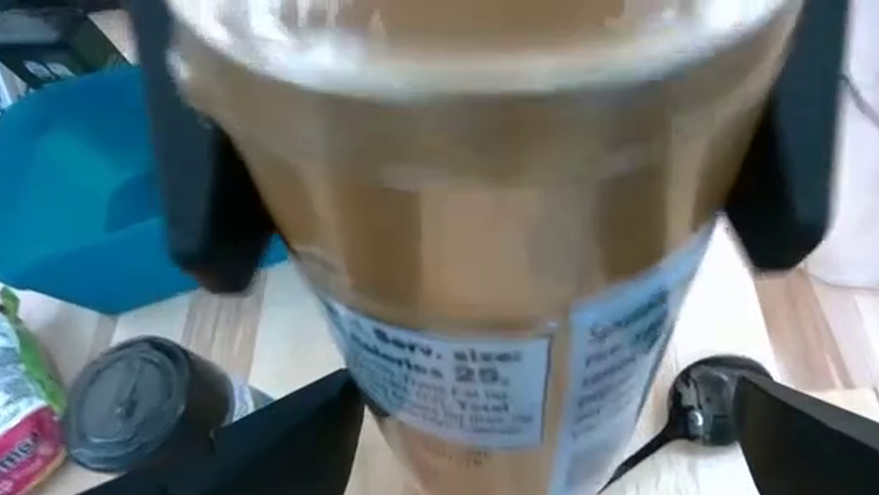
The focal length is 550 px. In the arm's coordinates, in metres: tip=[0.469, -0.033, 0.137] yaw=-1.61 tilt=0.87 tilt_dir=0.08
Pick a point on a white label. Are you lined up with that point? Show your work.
White label: pixel (467, 377)
Where the gripper would land if lowered straight down: (554, 396)
Gap right in the image: about -0.007 m
Gap up in the image: about -0.014 m (as if seen from straight overhead; perspective puts the point's pixel above the landing spot)
Image right, in the arm's axes = (cos(yaw), sin(yaw)) = (cos(-1.61), sin(-1.61)) = (-0.039, -0.999)
Image up, in the arm's axes = (-sin(yaw), cos(yaw)) = (0.999, -0.039)
Move = gap right * image right + gap up * image up = -0.007 * (-0.039, -0.999) + (-0.014) * (0.999, -0.039) = (-0.014, 0.008) m
Target = tip + move = (0.469, -0.033) + (-0.014, 0.008) = (0.455, -0.025) m
Distance to move = sqrt((-0.014)^2 + 0.008^2) = 0.016 m
Lined up (within 0.02 m)? 0.016 < 0.02, so yes
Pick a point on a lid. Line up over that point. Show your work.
Lid: pixel (127, 398)
Where the gripper would land if lowered straight down: (554, 396)
Gap right in the image: about -0.136 m
Gap up in the image: about 0.019 m
Image right, in the arm's axes = (cos(yaw), sin(yaw)) = (cos(-1.61), sin(-1.61)) = (-0.039, -0.999)
Image up, in the arm's axes = (-sin(yaw), cos(yaw)) = (0.999, -0.039)
Move = gap right * image right + gap up * image up = -0.136 * (-0.039, -0.999) + 0.019 * (0.999, -0.039) = (0.024, 0.135) m
Target = tip + move = (0.469, -0.033) + (0.024, 0.135) = (0.493, 0.102) m
Distance to move = sqrt(0.024^2 + 0.135^2) = 0.137 m
Lined up already (within 0.02 m)? 0.137 >= 0.02, so no
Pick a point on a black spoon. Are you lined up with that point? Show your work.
Black spoon: pixel (669, 425)
Where the gripper would land if lowered straight down: (554, 396)
Gap right in the image: about 0.044 m
Gap up in the image: about 0.032 m (as if seen from straight overhead; perspective puts the point's pixel below the landing spot)
Image right, in the arm's axes = (cos(yaw), sin(yaw)) = (cos(-1.61), sin(-1.61)) = (-0.039, -0.999)
Image up, in the arm's axes = (-sin(yaw), cos(yaw)) = (0.999, -0.039)
Move = gap right * image right + gap up * image up = 0.044 * (-0.039, -0.999) + 0.032 * (0.999, -0.039) = (0.030, -0.045) m
Target = tip + move = (0.469, -0.033) + (0.030, -0.045) = (0.499, -0.078) m
Distance to move = sqrt(0.030^2 + (-0.045)^2) = 0.054 m
Lined up (within 0.02 m)? 0.054 >= 0.02, so no
